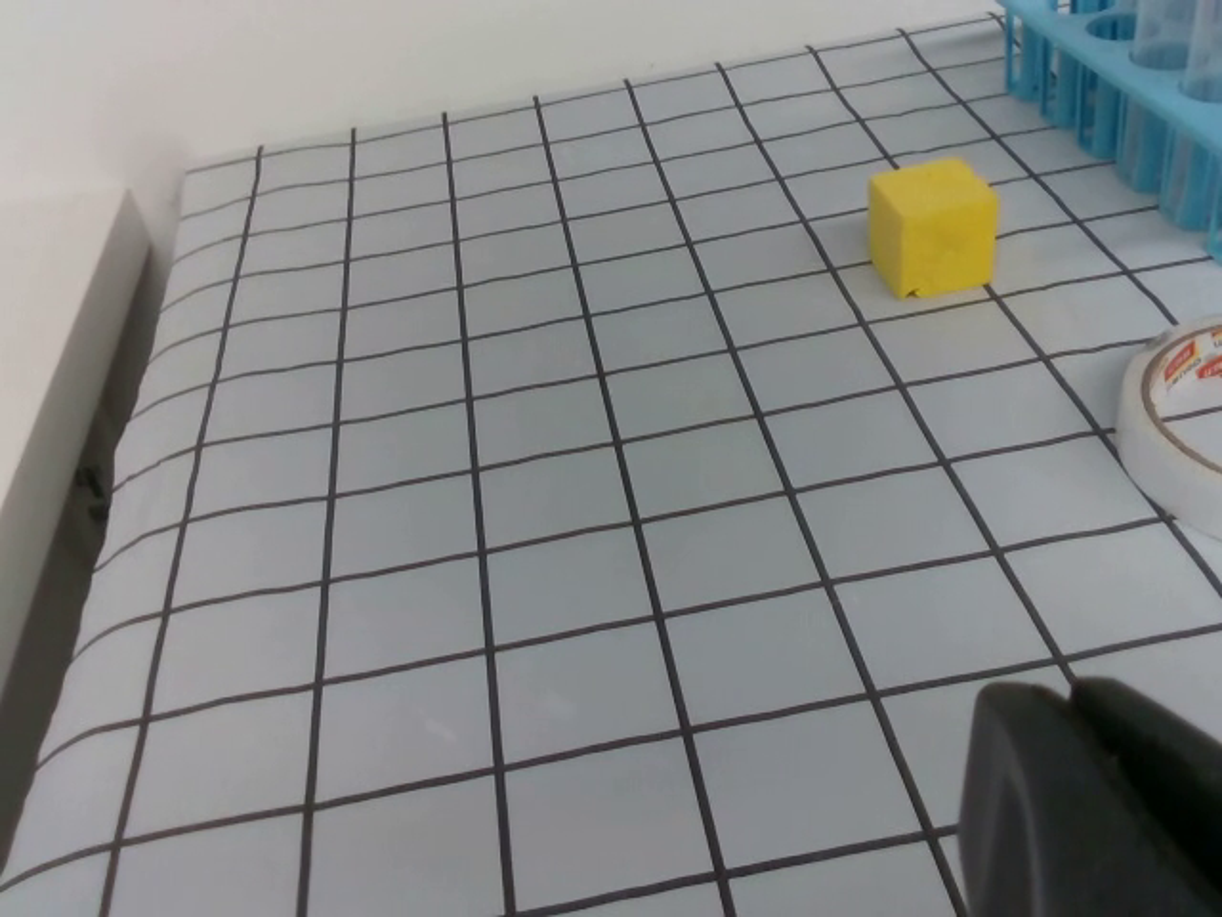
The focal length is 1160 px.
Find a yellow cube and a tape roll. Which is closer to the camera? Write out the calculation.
Yellow cube: at (936, 211), depth ≈ 41.7 cm
Tape roll: at (1180, 478), depth ≈ 32.8 cm
Depths: 32.8 < 41.7
Closer to the camera: tape roll
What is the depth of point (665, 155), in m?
0.564
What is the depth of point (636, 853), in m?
0.273
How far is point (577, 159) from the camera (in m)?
0.572
